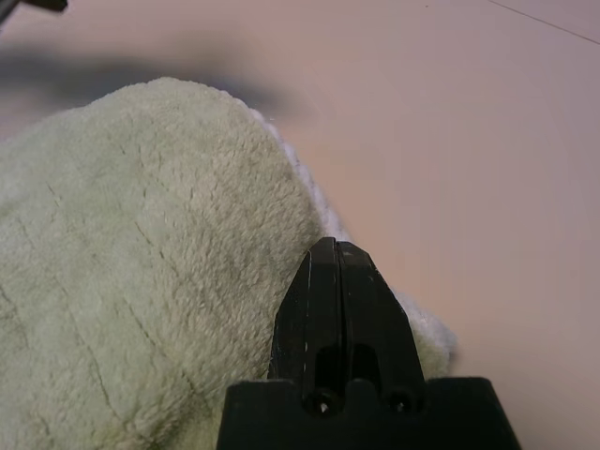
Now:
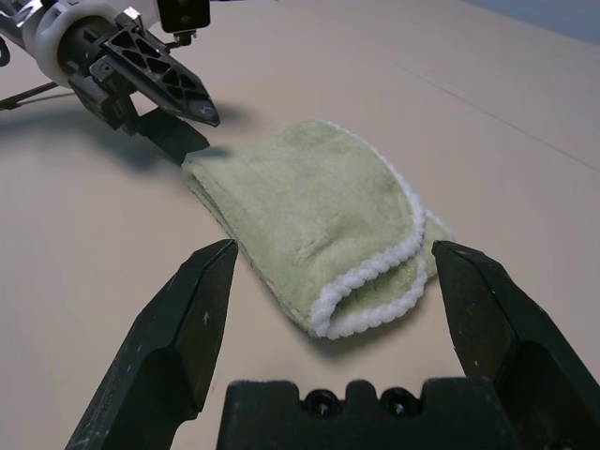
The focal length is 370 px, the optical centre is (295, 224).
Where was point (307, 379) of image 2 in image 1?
out of view
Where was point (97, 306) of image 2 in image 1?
out of view
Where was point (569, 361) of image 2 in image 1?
on the gripper
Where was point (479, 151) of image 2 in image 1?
[521, 68]
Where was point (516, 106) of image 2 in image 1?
out of view
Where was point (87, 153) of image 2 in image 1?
out of view
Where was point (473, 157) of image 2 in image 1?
[513, 82]
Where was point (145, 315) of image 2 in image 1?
on the gripper
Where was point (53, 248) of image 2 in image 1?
out of view
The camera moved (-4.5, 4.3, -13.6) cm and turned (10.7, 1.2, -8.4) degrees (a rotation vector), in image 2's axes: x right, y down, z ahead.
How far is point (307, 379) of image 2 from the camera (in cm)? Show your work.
Same point in image 1: out of view, so can't triangulate
Depth by eye ≈ 18.2 cm
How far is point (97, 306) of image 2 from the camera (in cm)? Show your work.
Same point in image 1: out of view, so can't triangulate
Depth by eye ≈ 19.6 cm
